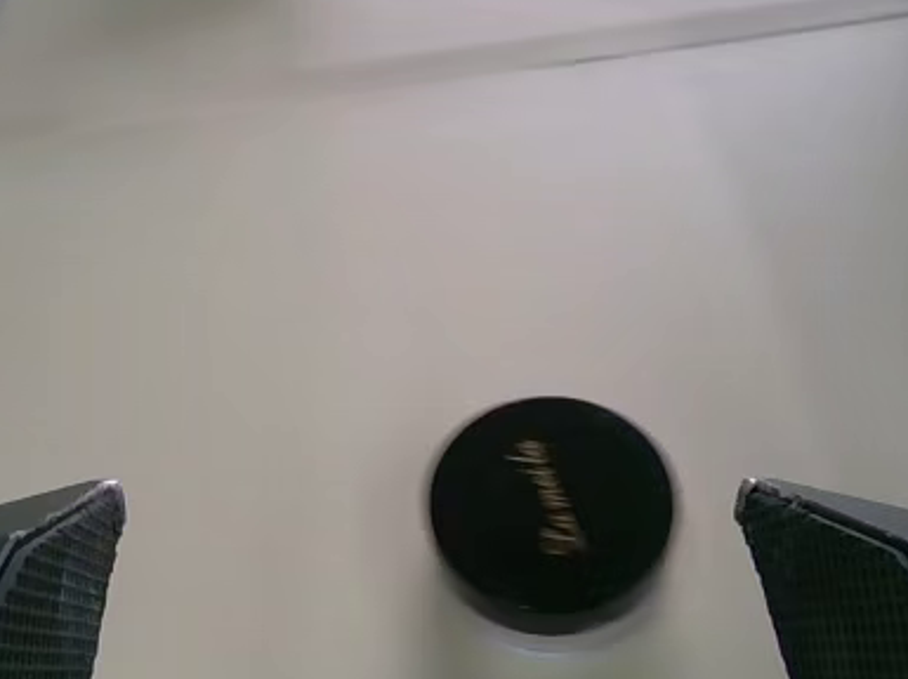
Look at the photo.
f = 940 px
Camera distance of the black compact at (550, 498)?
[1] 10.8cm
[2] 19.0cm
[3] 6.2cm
2
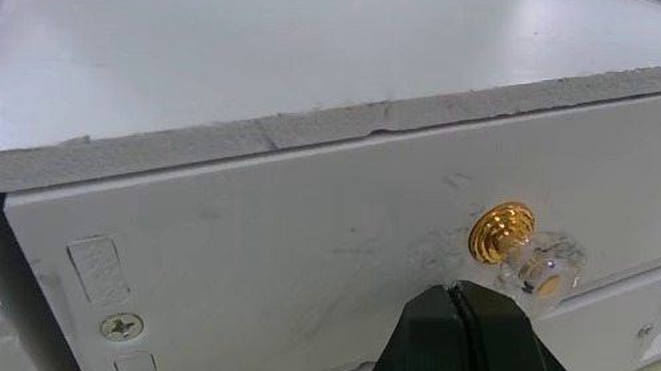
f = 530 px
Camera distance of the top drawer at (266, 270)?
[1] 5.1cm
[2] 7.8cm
2
